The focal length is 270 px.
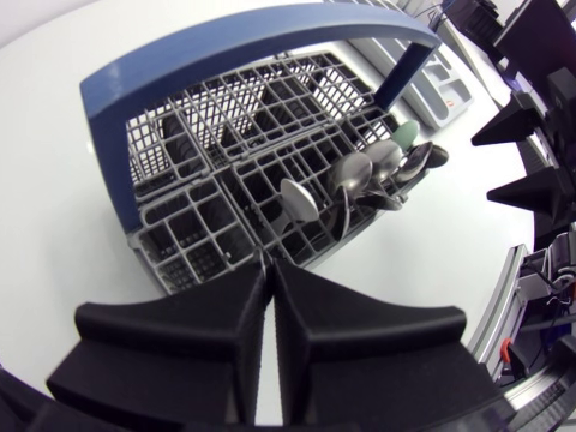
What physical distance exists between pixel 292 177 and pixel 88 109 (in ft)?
0.44

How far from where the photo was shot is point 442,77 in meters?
0.50

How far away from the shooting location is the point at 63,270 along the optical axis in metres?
0.19

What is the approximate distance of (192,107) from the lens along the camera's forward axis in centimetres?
15.8

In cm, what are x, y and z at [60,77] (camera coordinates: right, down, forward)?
(-31.9, -19.0, 24.4)

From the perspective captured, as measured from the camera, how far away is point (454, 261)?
35.1 centimetres

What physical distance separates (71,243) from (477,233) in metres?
0.57

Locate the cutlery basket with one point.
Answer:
[180,234]

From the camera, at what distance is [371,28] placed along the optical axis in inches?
3.36

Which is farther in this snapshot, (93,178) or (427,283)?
(427,283)

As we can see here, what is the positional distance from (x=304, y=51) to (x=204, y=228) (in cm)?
39.2

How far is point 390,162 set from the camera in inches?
6.65

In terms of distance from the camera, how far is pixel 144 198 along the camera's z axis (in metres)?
0.13

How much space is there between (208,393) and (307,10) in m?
0.10

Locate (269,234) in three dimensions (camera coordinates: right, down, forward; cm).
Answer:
(-1.0, 1.0, 15.0)

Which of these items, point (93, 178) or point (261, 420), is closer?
point (261, 420)

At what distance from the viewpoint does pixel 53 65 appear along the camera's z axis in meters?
0.24

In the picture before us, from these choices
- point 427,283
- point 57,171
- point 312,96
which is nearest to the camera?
point 312,96
